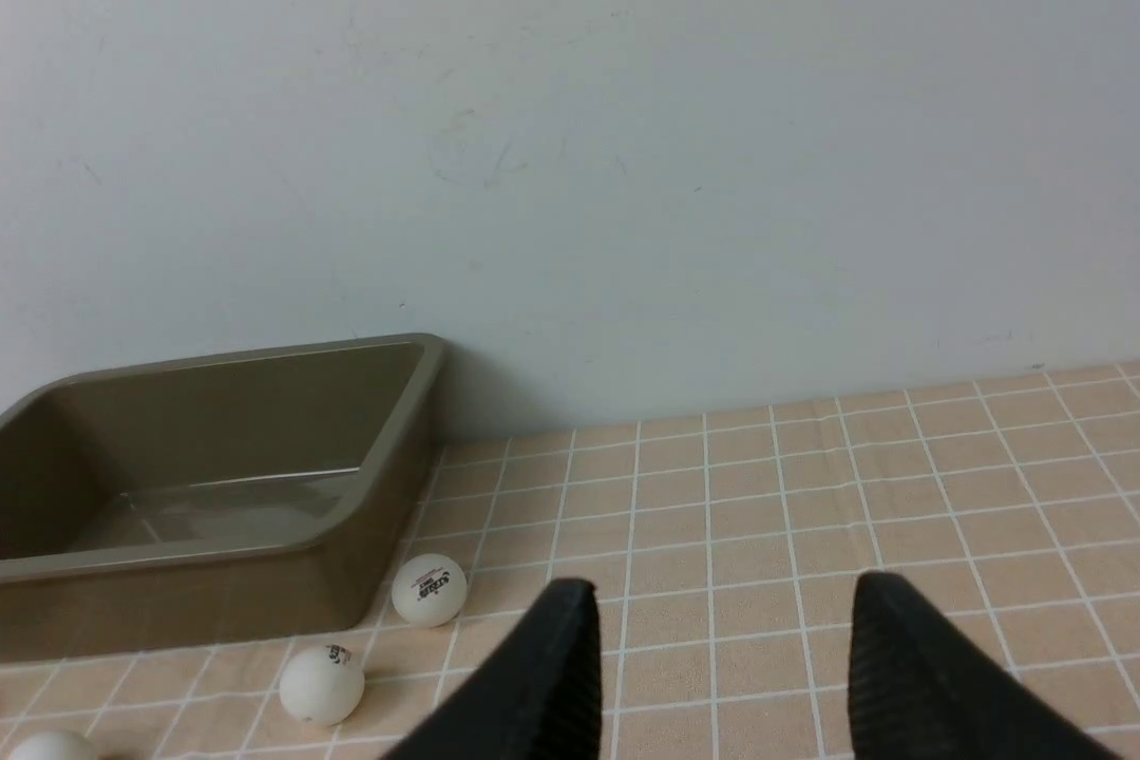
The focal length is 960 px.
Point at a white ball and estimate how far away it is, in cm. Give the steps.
Location: (324, 677)
Edge pixels: (282, 674), (362, 692)
Apparent span = √((362 − 282)² + (692 − 674)²) = 82 px
True span ≈ 4.0 cm
Distance = focal length × true span ÷ apparent span = 960 × 4.0 ÷ 82 = 46.8 cm
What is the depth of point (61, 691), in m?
0.541
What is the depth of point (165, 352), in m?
0.673
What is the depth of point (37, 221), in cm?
62.0
